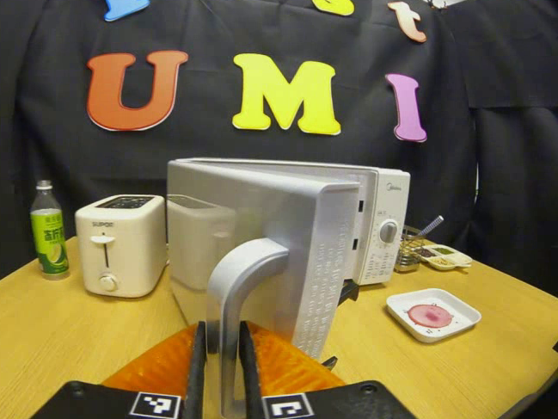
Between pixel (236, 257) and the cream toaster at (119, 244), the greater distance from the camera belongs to the cream toaster at (119, 244).
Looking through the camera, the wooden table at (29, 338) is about 199 mm away.
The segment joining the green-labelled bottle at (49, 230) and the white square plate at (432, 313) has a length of 661 mm.
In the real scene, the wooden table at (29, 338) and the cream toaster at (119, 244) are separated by 209 mm, point to point.
